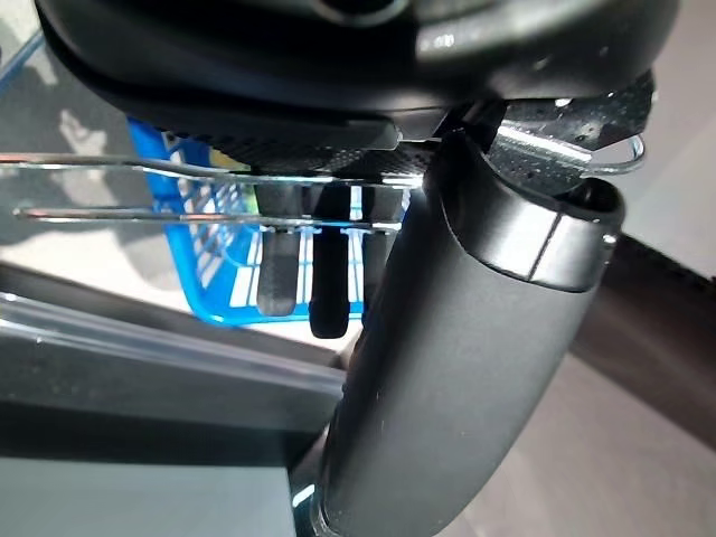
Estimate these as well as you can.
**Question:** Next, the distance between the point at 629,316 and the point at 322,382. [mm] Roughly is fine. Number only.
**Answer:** 608

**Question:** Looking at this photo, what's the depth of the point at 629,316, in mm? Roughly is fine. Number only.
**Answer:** 648

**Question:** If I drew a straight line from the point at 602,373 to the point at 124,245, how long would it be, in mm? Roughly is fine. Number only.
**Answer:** 886

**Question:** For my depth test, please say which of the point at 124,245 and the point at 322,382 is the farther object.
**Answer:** point at 322,382

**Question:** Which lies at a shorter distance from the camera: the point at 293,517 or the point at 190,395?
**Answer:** point at 190,395

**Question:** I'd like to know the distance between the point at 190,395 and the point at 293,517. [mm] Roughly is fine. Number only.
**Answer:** 434

